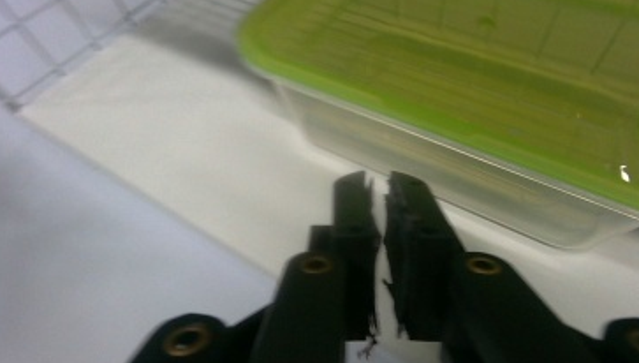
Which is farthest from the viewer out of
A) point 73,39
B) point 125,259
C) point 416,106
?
point 73,39

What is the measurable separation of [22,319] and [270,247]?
0.101 meters

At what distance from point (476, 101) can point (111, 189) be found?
0.566ft

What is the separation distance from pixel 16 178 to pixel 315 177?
0.151 m

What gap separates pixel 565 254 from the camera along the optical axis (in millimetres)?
126

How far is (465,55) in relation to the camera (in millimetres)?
188

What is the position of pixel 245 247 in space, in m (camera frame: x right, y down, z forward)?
(-0.027, 0.024, 0.142)

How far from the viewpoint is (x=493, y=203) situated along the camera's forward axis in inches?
5.44

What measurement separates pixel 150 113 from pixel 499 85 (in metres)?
0.166

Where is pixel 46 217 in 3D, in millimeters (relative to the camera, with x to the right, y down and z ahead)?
(-123, 16, 178)

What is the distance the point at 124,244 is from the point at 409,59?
157 mm

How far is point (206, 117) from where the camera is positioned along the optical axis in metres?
0.182

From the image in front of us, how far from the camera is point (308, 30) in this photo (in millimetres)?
142

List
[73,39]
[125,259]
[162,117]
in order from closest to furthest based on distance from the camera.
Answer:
[125,259] → [162,117] → [73,39]

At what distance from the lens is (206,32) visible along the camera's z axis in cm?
22.1

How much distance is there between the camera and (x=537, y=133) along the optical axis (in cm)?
15.7

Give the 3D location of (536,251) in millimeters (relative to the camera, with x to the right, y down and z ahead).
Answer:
(75, 24, 128)

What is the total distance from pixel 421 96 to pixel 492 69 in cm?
3.8

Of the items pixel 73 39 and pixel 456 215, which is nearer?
pixel 456 215

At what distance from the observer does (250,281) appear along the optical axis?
0.149 m

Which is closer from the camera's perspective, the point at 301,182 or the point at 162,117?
the point at 301,182

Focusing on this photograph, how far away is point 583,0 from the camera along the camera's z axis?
0.160 m

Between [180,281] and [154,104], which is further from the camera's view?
[154,104]
